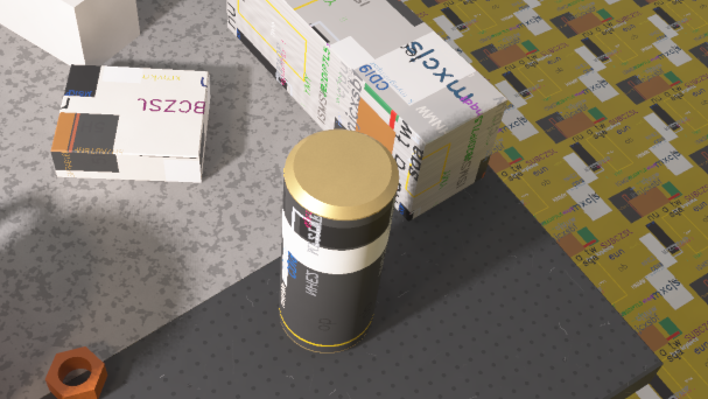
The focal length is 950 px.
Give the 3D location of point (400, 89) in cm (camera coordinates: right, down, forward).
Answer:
(2.7, -6.4, 54.6)

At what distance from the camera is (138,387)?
50.4 centimetres

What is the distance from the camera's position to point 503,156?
1.864m

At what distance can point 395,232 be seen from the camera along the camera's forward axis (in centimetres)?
57.8

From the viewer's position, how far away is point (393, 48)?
1.858 feet

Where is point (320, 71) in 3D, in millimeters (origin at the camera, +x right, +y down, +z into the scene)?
(-21, -79, 586)

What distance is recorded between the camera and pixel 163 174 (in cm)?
58.0

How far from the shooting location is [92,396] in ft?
1.614

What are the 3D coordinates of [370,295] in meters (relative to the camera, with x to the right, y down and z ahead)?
(0.009, 0.050, 0.491)

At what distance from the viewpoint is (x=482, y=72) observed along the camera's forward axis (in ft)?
6.561

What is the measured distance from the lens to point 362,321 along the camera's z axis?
507 mm

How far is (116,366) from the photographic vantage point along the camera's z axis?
1.675 feet
